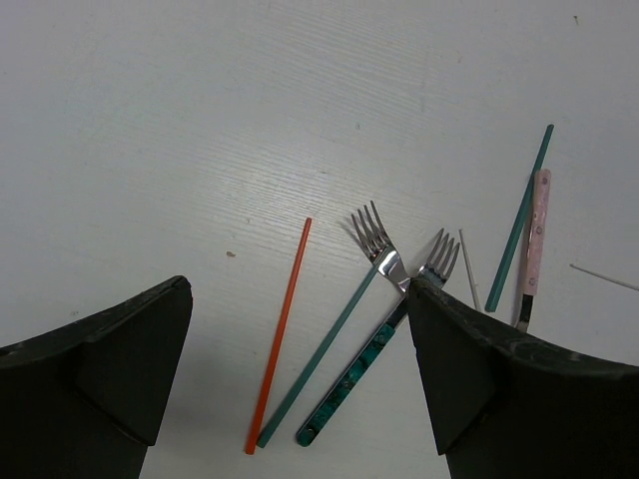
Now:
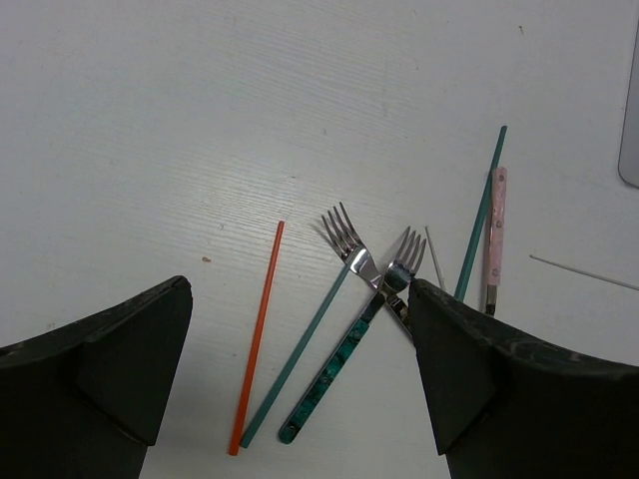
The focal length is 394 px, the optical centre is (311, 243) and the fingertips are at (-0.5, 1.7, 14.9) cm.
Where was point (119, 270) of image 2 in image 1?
[143, 261]
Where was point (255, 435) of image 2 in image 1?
[272, 435]
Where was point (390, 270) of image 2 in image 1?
[421, 274]
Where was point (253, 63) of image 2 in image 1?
[286, 51]
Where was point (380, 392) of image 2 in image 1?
[403, 400]
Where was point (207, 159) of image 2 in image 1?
[235, 150]
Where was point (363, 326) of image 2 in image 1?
[389, 331]
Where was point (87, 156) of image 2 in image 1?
[115, 144]
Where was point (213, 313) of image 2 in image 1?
[235, 309]
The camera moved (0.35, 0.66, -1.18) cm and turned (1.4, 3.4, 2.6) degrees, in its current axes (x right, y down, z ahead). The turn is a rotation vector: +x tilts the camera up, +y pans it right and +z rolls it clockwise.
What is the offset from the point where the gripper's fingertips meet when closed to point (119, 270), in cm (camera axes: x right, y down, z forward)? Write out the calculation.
Match in image 1: (143, 261)
Lens distortion: small
Corrected for the turn = (143, 261) rotated by (-1.4, -3.4, -2.6) degrees = (116, 280)
Shift in y = 280 - 270 = 10 px
Pixels from centre = 280 - 243 = 37 px
Depth = (focal length * move down - pixels from centre * move ahead) / shift = (394 * 0.66 - 37 * (-1.18)) / 10 = (260.04 - (-43.66)) / 10 = 303.7 / 10 = 30.4 cm
Right of the camera: about -15.0 cm
Down from the camera: about 2.2 cm
From the fingertips = (right, down, depth) - fingertips = (-15.0, 2.2, 30.4) - (-0.5, 1.7, 14.9) = (-14.5, 0.5, 15.5) cm
Between the fingers? no
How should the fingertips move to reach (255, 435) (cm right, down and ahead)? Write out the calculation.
Match in image 1: (272, 435)
Lens distortion: small
Corrected for the turn = (272, 435) rotated by (-1.4, -3.4, -2.6) degrees = (257, 451)
Shift in y = 451 - 435 = 16 px
Pixels from centre = 451 - 243 = 208 px
Depth = (focal length * move down - pixels from centre * move ahead) / shift = (394 * 0.66 - 208 * (-1.18)) / 16 = (260.04 - (-245.44)) / 16 = 505.48 / 16 = 31.6 cm
Right of the camera: about -4.6 cm
Down from the camera: about 15.6 cm
From the fingertips = (right, down, depth) - fingertips = (-4.6, 15.6, 31.6) - (-0.5, 1.7, 14.9) = (-4.1, 13.9, 16.7) cm
Between the fingers? no
